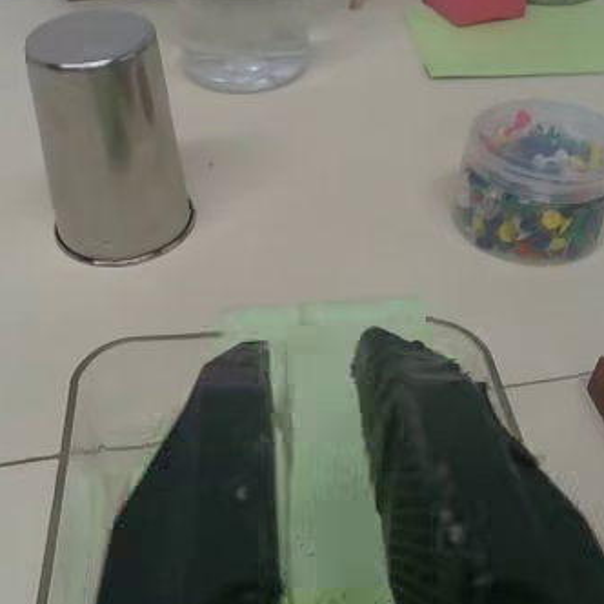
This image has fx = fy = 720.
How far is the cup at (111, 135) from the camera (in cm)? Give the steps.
Real size: about 5.3 cm
Opposite edges: (41, 148), (174, 125)
Apparent size = sqrt((174 - 41)^2 + (148 - 125)^2) = 135 px
Depth = focal length * real size / apparent size = 720 * 5.3 / 135 = 28.3 cm
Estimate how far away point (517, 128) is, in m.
0.295
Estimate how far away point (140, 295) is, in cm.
28.7
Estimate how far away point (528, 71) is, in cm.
41.3
